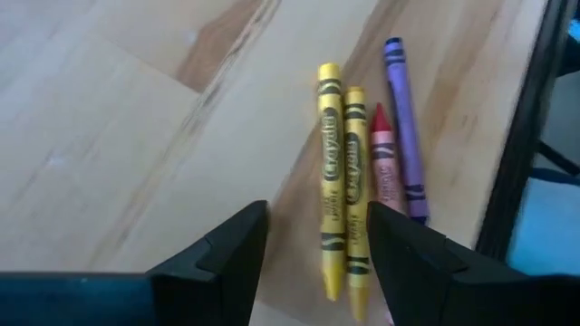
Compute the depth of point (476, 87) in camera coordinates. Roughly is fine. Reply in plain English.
The camera sees point (476, 87) at a depth of 0.15 m.
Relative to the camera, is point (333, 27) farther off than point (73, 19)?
Yep.
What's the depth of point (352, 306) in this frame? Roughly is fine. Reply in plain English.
The z-distance from the camera to point (352, 306) is 0.11 m.
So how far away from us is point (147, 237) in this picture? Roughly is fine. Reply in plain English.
Relative to the camera, point (147, 237) sits at a depth of 0.10 m.
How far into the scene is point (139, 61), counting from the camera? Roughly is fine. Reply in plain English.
Relative to the camera, point (139, 61) sits at a depth of 0.10 m.
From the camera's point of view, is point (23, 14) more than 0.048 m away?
Yep.
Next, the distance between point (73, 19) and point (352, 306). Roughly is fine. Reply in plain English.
Point (73, 19) and point (352, 306) are 0.14 m apart.
